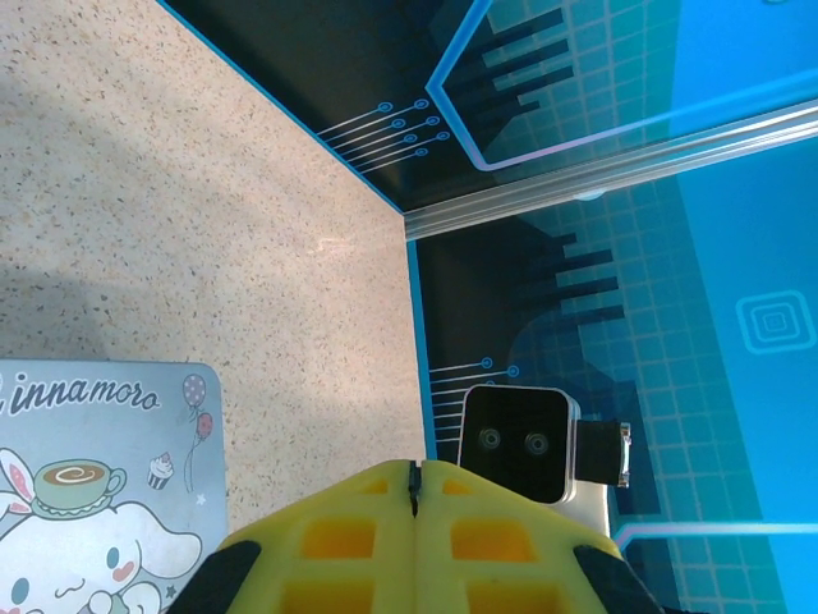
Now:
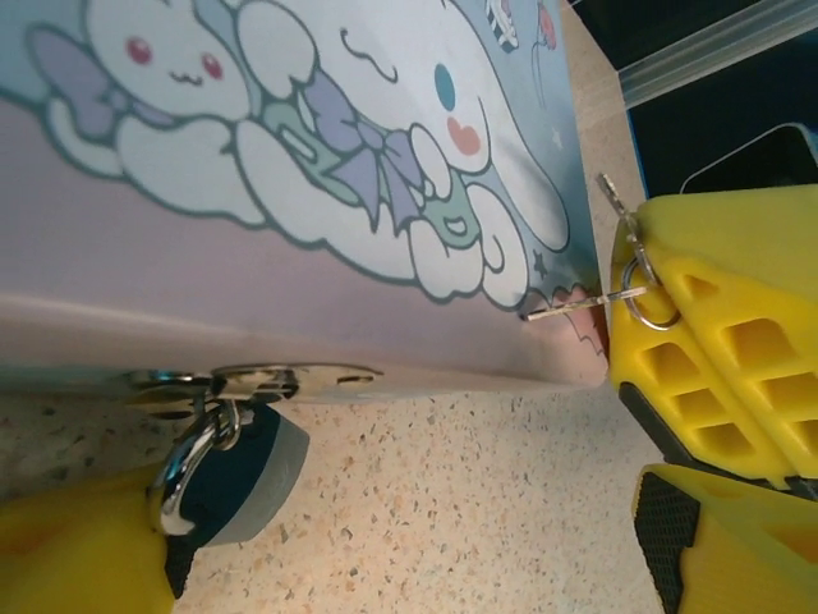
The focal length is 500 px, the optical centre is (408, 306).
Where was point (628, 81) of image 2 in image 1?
[413, 220]
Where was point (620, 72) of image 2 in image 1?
[408, 213]
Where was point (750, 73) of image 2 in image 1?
[491, 232]
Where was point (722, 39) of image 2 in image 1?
[474, 205]
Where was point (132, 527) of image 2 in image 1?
on the gripper
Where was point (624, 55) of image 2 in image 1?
[409, 203]
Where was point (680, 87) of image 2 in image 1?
[449, 231]
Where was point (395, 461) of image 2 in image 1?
hidden
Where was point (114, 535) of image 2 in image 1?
on the gripper
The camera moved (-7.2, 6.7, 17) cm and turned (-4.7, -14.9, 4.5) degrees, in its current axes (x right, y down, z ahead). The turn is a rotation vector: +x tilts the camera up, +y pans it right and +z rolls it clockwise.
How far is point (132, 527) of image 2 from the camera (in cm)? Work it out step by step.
Same point in image 1: it moves with the camera, so can't triangulate
Depth by eye ≈ 7.2 cm
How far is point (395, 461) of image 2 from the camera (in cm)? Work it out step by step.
Same point in image 1: hidden, so can't triangulate
Depth by eye ≈ 16.1 cm
